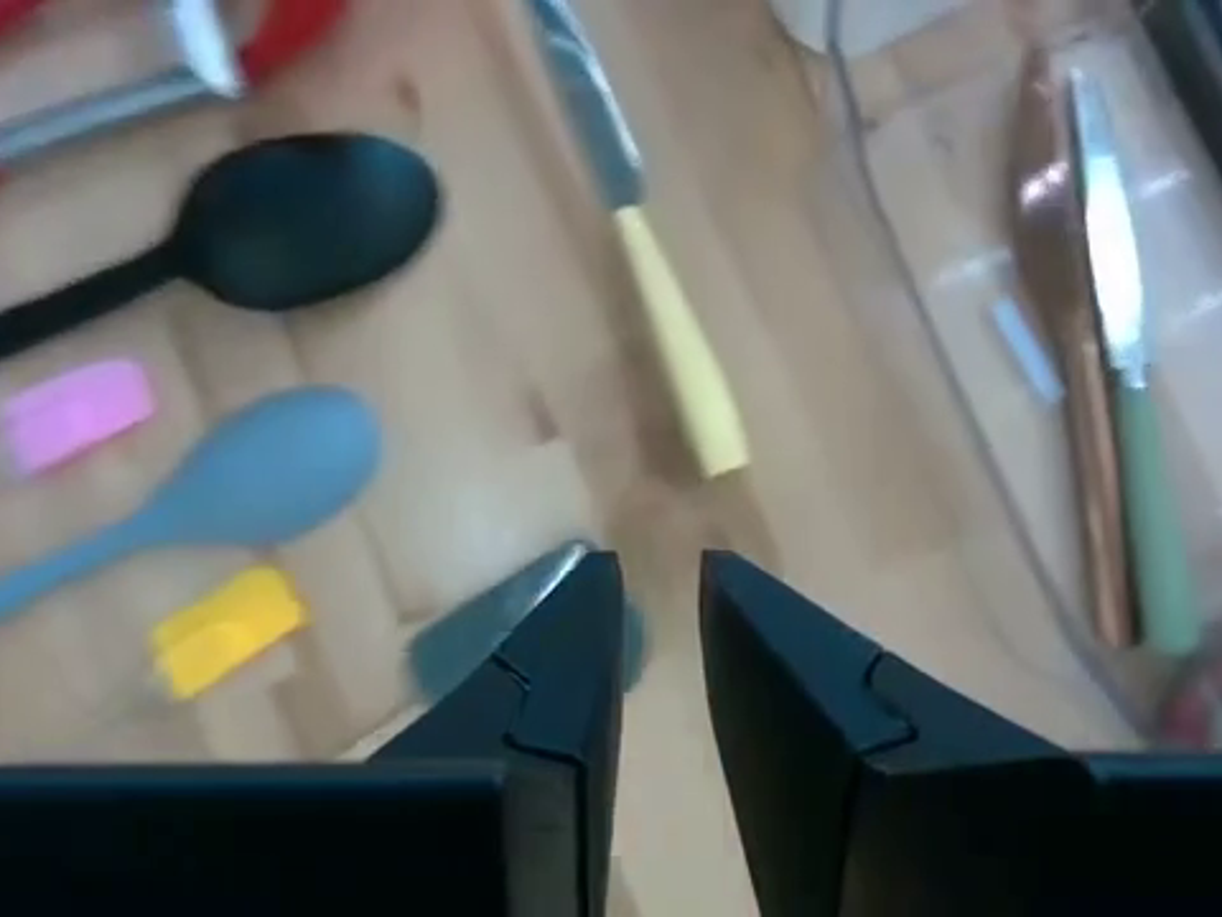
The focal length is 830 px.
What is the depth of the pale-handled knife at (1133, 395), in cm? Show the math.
Actual span ≈ 22.1 cm
Edges: (1078, 71), (1177, 654)
Span in pixels = √((1177 − 1078)² + (654 − 71)²) = 591 px
Depth = focal length × actual span ÷ span in pixels = 830 × 22.1 ÷ 591 = 31.0 cm
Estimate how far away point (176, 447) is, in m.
0.33
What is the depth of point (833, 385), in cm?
31.9
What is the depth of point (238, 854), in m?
0.03
